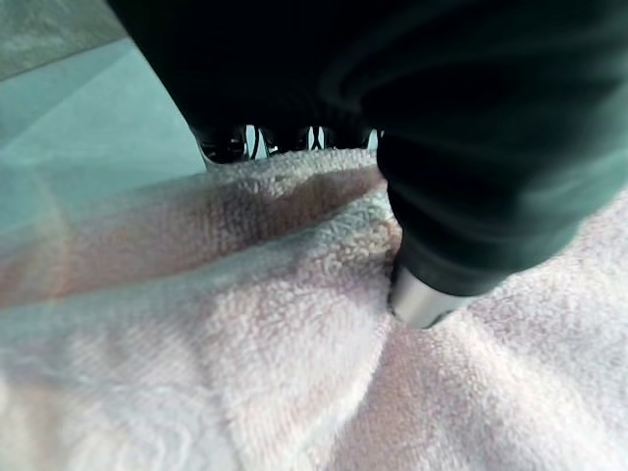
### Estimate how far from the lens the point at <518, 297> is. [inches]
3.9

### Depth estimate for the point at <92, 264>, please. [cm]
14.0

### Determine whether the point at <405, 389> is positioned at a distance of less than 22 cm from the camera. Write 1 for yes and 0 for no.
1

